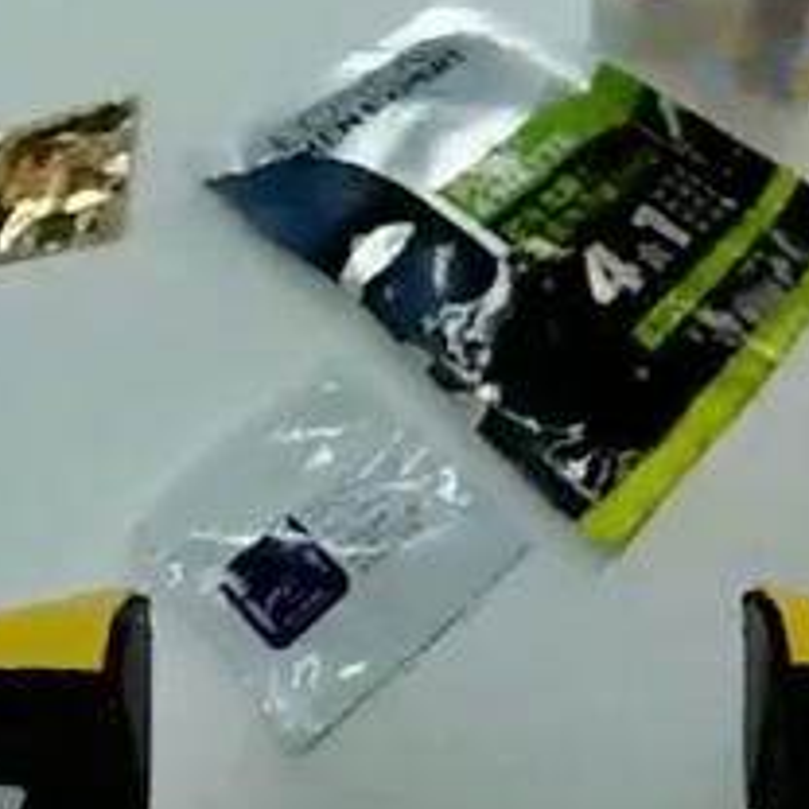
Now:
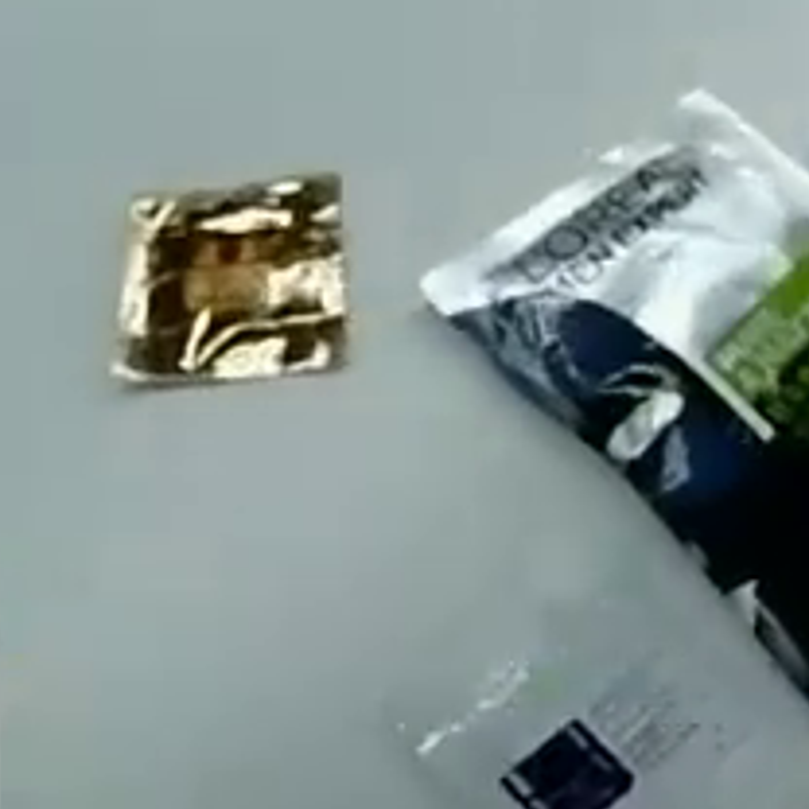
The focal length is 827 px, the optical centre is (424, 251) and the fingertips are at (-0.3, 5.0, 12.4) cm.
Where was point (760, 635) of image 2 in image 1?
[499, 441]
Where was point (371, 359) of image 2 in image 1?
[146, 227]
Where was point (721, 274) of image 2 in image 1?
[465, 126]
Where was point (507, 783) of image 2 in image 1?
[224, 586]
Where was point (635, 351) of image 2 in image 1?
[372, 193]
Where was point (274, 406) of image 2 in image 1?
[63, 275]
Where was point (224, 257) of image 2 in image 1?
[37, 163]
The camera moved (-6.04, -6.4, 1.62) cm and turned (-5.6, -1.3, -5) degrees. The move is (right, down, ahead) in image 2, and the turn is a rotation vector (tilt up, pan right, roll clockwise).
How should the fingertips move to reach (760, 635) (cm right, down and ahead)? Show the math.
Same point in image 1: (499, 441)
Lens distortion: too large to triangulate
Estimated depth ≈ 16.5 cm
Right of the camera ≈ 7.8 cm
Down from the camera ≈ 8.9 cm
From the fingertips = (right, down, depth) - fingertips = (7.8, 8.9, 16.5) - (-0.3, 5.0, 12.4) = (8.1, 3.9, 4.1) cm
Between the fingers? no
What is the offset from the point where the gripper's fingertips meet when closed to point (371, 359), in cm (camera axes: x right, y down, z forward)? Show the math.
Same point in image 1: (146, 227)
Lens distortion: small
With the camera's turn undone = (146, 227) rotated by (5.6, 1.3, 5) degrees = (171, 123)
Disparity in y = 123 - 359 = -236 px
Pixels from centre = 123 - 251 = -128 px
Depth = (focal length × move down - pixels from centre × move ahead) / disparity = (827 × (-6.4) - (-128) × 1.62) / (-236) = (-5292.8 - (-207.36)) / (-236) = -5085.44 / (-236) = 21.5 cm
Right of the camera = (x - centre x) × depth / focal length = (371 - 424) × 21.5 / 827 = -1.4 cm
Down from the camera = (y - centre y) × depth / focal length = (359 - 251) × 21.5 / 827 = 2.8 cm
From the fingertips = (right, down, depth) - fingertips = (-1.4, 2.8, 21.5) - (-0.3, 5.0, 12.4) = (-1.1, -2.2, 9.1) cm
Between the fingers? no
